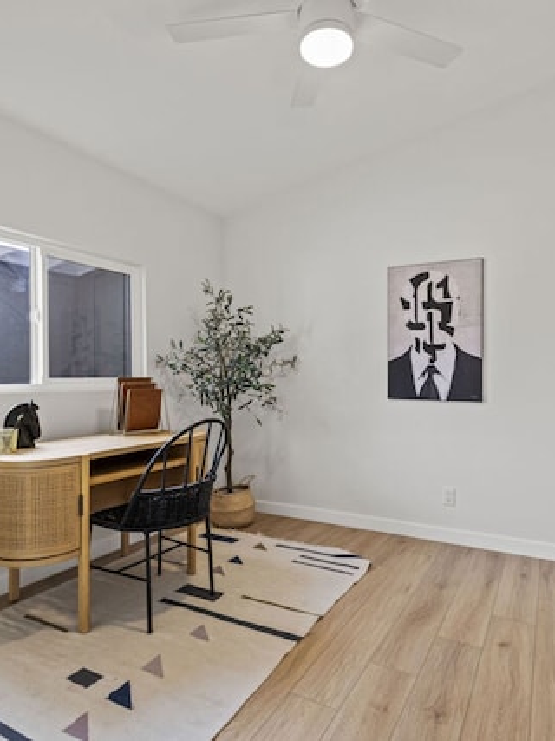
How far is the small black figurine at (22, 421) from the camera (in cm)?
240.8
